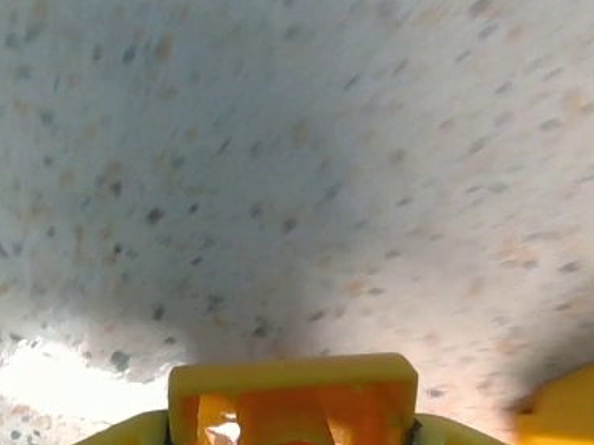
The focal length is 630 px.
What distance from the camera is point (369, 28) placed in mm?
109

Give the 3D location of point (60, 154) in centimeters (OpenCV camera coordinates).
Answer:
(-4.1, -1.2, 10.5)

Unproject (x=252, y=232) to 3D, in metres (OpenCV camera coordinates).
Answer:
(-0.008, 0.002, 0.115)

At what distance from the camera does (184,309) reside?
0.12 meters

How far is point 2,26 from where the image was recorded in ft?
0.33

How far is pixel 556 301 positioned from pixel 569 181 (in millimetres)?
25

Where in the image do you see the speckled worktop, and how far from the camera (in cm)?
[252,80], 10.8 cm

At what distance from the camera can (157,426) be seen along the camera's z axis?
0.08m

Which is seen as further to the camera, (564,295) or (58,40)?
(564,295)

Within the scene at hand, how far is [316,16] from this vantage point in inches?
4.21

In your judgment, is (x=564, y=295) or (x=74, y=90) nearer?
(x=74, y=90)

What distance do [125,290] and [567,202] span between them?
87 millimetres

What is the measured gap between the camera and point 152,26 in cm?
10.3

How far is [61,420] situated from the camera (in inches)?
4.62

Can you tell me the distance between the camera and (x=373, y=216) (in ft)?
0.39

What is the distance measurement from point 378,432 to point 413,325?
0.147 ft

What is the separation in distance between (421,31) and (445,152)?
0.89 inches
